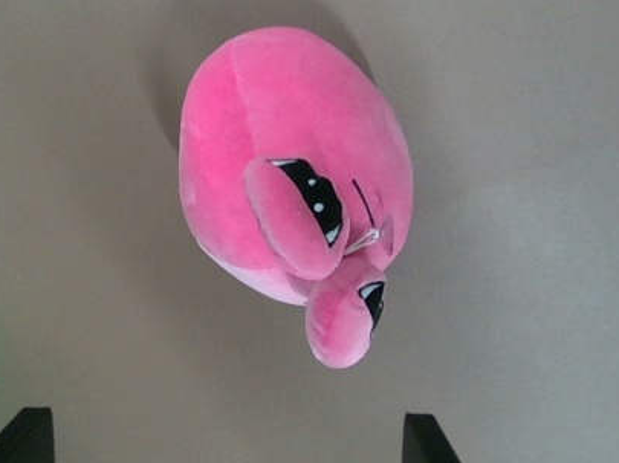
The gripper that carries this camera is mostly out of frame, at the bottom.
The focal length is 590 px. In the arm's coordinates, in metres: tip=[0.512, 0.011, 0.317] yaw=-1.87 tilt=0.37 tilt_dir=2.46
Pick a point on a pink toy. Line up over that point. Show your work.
Pink toy: pixel (285, 179)
Spot straight below the gripper: (279, 252)
Error right in the image ≈ 0.000 m
Error up in the image ≈ 0.027 m
Image right, in the arm's axes = (cos(yaw), sin(yaw)) = (cos(-1.87), sin(-1.87)) = (-0.295, -0.956)
Image up, in the arm's axes = (-sin(yaw), cos(yaw)) = (0.956, -0.295)
Move = error right × image right + error up × image up = 0.000 × (-0.295, -0.956) + 0.027 × (0.956, -0.295) = (0.026, -0.008) m
New position = tip + move = (0.512, 0.011) + (0.026, -0.008) = (0.538, 0.003) m
Length of the move = √(0.026² + (-0.008)²) = 0.027 m
Lined up already (within 0.02 m)? 0.027 ≥ 0.02, so no
